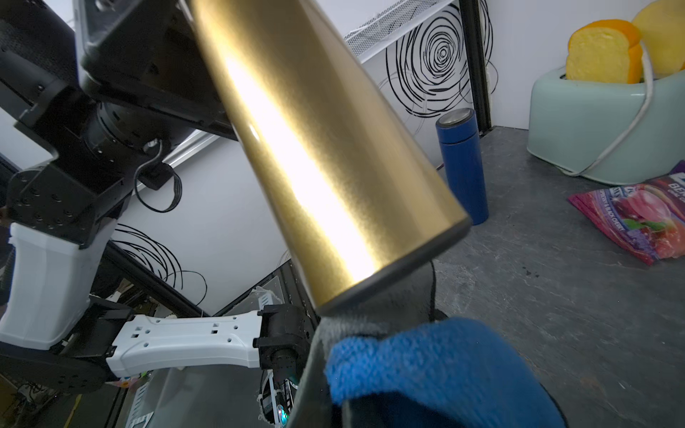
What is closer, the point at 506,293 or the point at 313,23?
the point at 313,23

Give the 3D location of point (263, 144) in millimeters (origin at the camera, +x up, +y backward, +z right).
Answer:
(23, -88, -26)

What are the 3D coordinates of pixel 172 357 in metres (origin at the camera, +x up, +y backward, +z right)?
(-0.185, -0.327, -0.223)

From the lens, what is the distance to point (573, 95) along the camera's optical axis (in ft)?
1.365

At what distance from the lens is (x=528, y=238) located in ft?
1.432

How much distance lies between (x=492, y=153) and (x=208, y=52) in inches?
28.63

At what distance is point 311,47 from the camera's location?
0.087m

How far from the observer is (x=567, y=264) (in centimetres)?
37.9

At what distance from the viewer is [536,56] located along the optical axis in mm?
565

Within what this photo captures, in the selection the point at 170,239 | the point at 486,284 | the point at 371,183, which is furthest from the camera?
the point at 170,239

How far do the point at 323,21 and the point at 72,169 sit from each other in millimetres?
238

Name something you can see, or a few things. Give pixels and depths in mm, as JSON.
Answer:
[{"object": "dark blue cylindrical flask", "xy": [463, 166], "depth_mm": 436}]

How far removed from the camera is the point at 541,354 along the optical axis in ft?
1.049

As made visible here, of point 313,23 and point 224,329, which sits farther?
point 224,329

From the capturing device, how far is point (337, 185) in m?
0.074

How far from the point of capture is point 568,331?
0.324 metres

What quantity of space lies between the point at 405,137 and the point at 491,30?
0.780 m

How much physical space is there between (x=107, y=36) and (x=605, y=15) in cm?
73.3
